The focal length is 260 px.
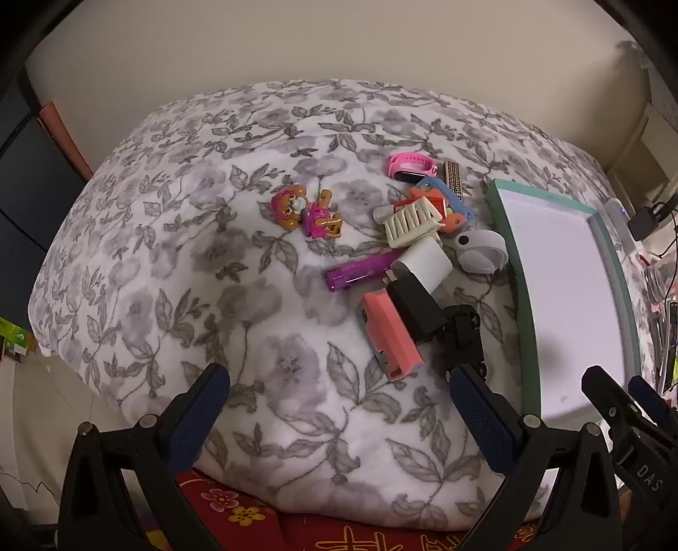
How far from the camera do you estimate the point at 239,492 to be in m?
0.162

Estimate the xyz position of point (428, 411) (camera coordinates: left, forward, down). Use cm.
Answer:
(-7.6, 19.2, 10.0)

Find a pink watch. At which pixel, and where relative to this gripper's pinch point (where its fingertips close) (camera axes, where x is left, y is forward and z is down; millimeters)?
(411, 168), offset (-96, 170, -194)

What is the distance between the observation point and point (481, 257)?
0.219m

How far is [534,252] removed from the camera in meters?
0.243

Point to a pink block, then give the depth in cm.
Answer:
[390,335], 18.2 cm

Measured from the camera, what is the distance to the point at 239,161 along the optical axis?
0.320 m

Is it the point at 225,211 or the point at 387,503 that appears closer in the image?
the point at 387,503

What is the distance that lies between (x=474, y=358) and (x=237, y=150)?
0.406 meters

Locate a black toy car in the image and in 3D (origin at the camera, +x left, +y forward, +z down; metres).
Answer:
[464, 335], at (-0.102, 0.190, 0.036)

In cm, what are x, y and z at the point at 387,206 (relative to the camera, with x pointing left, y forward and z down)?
(-5.1, 25.5, -8.7)

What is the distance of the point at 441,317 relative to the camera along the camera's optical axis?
183mm

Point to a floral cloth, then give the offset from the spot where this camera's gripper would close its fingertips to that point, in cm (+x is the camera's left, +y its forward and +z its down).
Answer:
[178, 263], offset (18.4, 13.0, -6.7)

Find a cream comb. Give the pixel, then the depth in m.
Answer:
(409, 223), 0.219 m

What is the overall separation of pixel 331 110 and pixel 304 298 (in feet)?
1.124

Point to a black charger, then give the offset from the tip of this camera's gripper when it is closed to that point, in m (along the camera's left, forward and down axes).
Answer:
(413,305), offset (-0.057, 0.059, -0.024)

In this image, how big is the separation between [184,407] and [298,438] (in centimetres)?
14.4

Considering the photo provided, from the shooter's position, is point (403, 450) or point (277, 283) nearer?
point (403, 450)

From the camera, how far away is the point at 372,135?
1.081 feet

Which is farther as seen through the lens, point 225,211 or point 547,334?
point 225,211

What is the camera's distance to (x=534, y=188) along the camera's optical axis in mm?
248

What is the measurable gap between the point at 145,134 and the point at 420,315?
2.354ft

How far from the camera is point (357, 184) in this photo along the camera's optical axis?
0.954 feet
